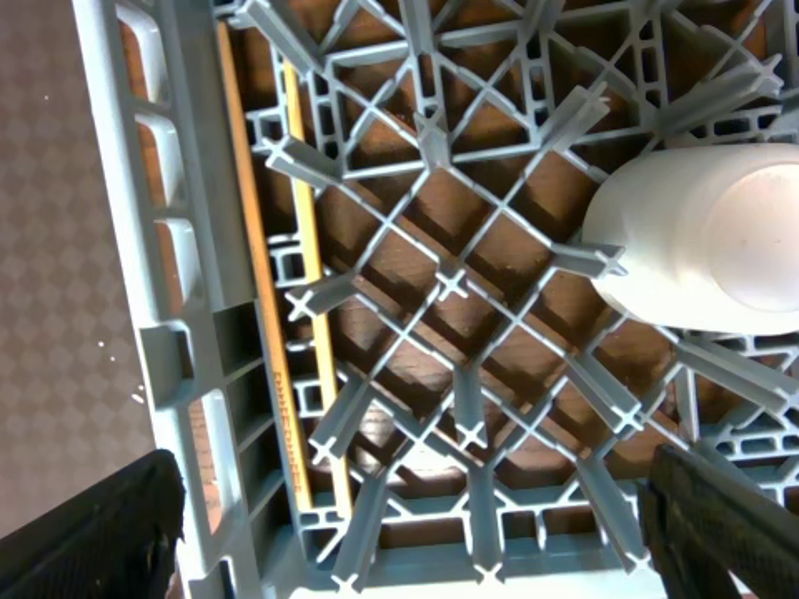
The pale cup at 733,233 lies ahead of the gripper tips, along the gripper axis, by 0.08 meters.
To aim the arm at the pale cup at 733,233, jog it 0.10 meters right and 0.02 meters up.
